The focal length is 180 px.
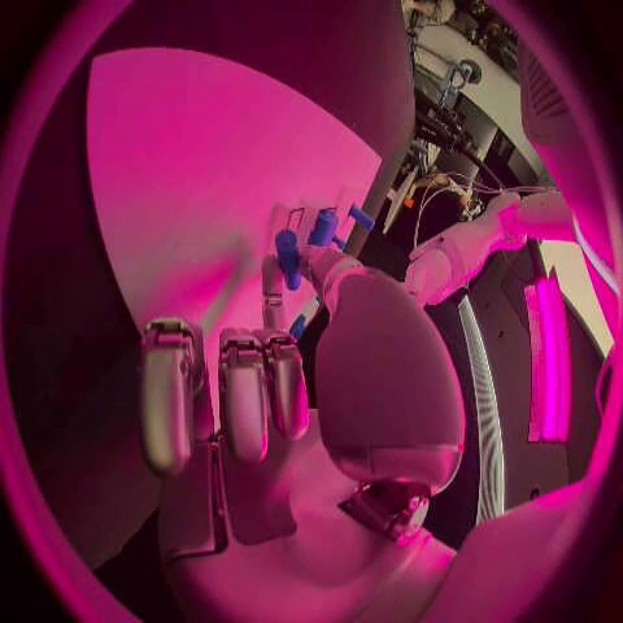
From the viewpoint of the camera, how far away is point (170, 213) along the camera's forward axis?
60 mm

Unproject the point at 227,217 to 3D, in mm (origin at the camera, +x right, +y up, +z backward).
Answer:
(-48, 44, -91)

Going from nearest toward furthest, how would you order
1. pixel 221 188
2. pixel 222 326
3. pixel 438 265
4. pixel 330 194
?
pixel 221 188, pixel 222 326, pixel 330 194, pixel 438 265

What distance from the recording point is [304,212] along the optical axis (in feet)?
0.449

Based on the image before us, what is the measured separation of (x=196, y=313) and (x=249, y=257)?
2.06 inches

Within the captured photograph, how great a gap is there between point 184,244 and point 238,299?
0.236ft

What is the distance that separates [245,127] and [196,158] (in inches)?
1.14

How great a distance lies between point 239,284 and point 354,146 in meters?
0.180

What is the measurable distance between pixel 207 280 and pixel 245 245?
0.113ft

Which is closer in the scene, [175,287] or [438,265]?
[175,287]

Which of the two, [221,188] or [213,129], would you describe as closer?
[213,129]

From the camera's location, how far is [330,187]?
0.174 metres

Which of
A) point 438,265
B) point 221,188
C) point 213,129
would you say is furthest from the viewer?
point 438,265

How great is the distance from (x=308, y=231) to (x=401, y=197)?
62.43 inches

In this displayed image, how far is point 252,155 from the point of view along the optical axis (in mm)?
80

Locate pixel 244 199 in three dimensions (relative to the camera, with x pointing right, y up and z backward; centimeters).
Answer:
(-3.9, 5.4, -9.5)

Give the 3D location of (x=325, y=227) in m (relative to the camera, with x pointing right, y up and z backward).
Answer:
(0.016, 0.060, -0.155)

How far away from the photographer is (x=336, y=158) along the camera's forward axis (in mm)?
154

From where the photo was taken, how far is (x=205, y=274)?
0.099 meters

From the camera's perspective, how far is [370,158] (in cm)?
22.9

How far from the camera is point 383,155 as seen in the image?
273mm

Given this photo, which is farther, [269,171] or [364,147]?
[364,147]

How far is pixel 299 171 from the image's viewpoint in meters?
0.121
